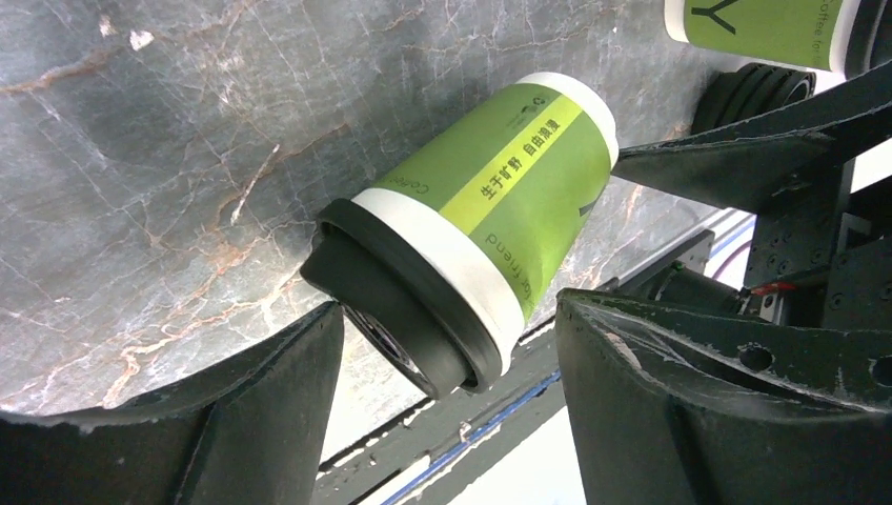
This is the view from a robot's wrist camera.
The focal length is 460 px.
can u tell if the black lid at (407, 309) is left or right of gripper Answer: left
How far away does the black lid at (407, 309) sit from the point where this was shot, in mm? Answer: 129
